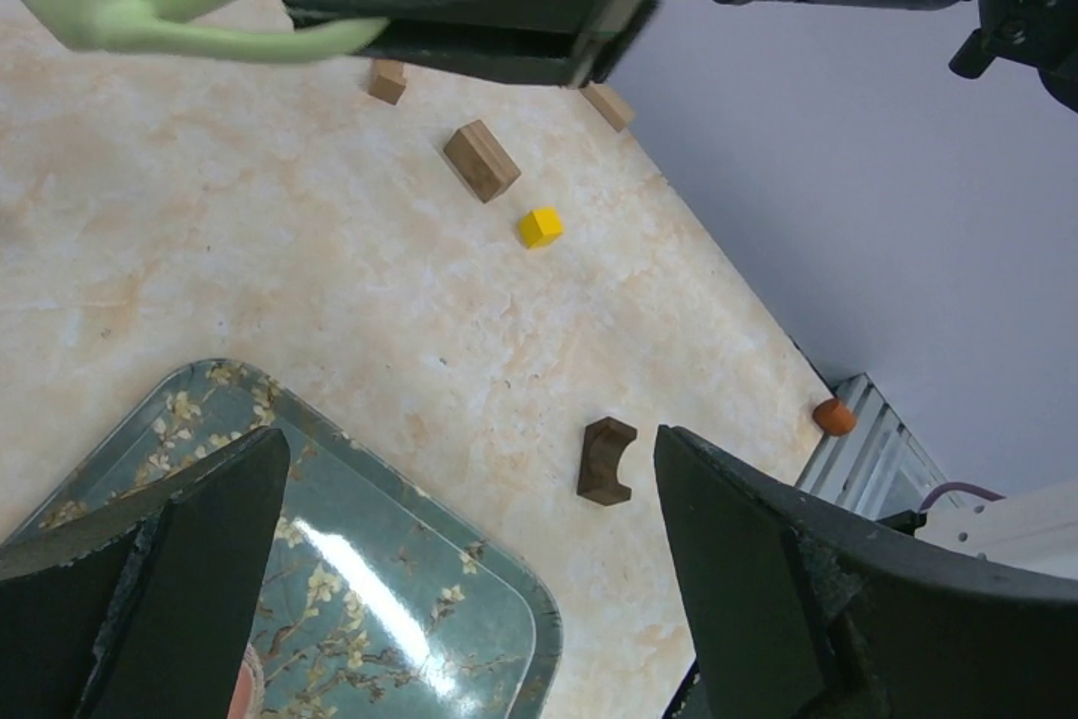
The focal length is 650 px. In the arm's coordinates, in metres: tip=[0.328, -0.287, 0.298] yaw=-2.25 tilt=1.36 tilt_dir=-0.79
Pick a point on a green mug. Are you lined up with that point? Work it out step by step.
Green mug: at (156, 36)
Spot straight below the gripper: (258, 585)
Gap right in the picture ≈ -0.087 m
Gap up in the picture ≈ 0.107 m
Picture right, in the arm's axes = (cos(yaw), sin(yaw)) = (cos(-2.25), sin(-2.25)) = (-0.628, -0.778)
Picture up, in the arm's axes = (-sin(yaw), cos(yaw)) = (0.778, -0.628)
Move = gap right * picture right + gap up * picture up = -0.087 * (-0.628, -0.778) + 0.107 * (0.778, -0.628) = (0.138, 0.000) m
New position = tip + move = (0.328, -0.287) + (0.138, 0.000) = (0.466, -0.287) m
Distance to move = sqrt(0.138^2 + 0.000^2) = 0.138 m
Lined up (within 0.02 m)? 0.138 >= 0.02, so no
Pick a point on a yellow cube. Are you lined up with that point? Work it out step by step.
Yellow cube: at (539, 225)
Spot straight below the gripper: (258, 585)
Gap right in the picture ≈ 0.187 m
Gap up in the picture ≈ 0.300 m
Picture right, in the arm's axes = (cos(yaw), sin(yaw)) = (cos(-2.25), sin(-2.25)) = (-0.628, -0.778)
Picture up, in the arm's axes = (-sin(yaw), cos(yaw)) = (0.778, -0.628)
Move = gap right * picture right + gap up * picture up = 0.187 * (-0.628, -0.778) + 0.300 * (0.778, -0.628) = (0.116, -0.334) m
New position = tip + move = (0.328, -0.287) + (0.116, -0.334) = (0.444, -0.621) m
Distance to move = sqrt(0.116^2 + (-0.334)^2) = 0.354 m
Lined up (within 0.02 m)? 0.354 >= 0.02, so no
